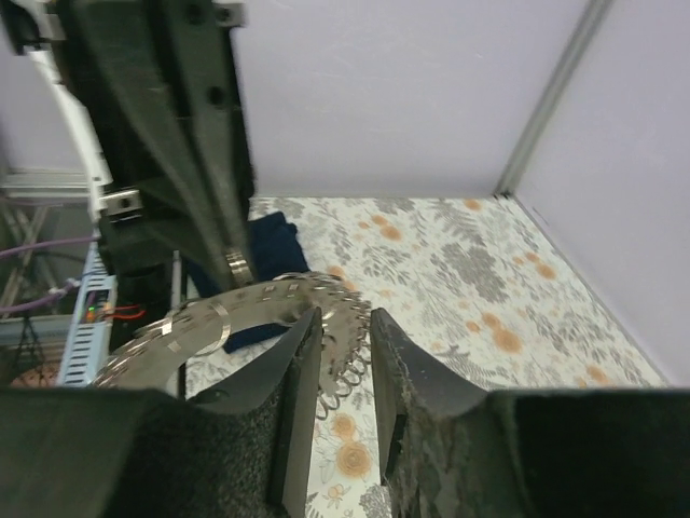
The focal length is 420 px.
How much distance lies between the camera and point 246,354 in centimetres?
55.1

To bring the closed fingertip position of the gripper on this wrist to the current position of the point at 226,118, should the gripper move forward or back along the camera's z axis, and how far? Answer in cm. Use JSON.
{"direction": "forward", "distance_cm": 3.0}

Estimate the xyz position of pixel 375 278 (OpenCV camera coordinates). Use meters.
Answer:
(0.044, 0.025, 0.699)

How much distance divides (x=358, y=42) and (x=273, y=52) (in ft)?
0.48

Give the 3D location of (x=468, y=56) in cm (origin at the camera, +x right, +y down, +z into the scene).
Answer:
(22.2, -38.4, 77.6)

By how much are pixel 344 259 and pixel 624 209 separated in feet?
1.64

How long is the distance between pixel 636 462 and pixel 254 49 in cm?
76.9

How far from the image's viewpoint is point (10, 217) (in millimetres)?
702

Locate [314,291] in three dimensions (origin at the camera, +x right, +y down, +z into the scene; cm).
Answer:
(-1.5, 1.2, 18.0)

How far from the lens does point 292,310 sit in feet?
0.58

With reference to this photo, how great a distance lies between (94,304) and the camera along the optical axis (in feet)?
1.84

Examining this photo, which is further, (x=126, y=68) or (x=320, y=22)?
(x=320, y=22)

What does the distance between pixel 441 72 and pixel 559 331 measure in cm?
50.9

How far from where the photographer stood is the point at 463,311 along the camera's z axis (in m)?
0.68

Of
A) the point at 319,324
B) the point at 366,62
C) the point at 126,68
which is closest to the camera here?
the point at 319,324

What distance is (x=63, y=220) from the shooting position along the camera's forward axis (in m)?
0.71

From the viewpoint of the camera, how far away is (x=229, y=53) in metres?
0.20

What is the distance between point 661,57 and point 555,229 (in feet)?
1.13

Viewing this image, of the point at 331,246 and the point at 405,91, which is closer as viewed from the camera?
the point at 331,246

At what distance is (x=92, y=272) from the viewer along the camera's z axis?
1.965ft

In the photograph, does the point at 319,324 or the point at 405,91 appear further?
the point at 405,91

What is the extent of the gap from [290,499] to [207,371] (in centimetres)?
49.0

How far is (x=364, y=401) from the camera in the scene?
0.53m

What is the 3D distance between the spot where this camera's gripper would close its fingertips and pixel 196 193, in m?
0.08

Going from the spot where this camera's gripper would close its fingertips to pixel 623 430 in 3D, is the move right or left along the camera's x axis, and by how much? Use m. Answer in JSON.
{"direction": "right", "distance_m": 0.022}

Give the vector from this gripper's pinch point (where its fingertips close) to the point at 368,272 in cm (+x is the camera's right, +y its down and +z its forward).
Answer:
(3.3, -0.4, 55.8)

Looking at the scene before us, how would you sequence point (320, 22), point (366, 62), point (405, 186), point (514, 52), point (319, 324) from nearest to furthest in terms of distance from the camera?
point (319, 324), point (320, 22), point (366, 62), point (514, 52), point (405, 186)
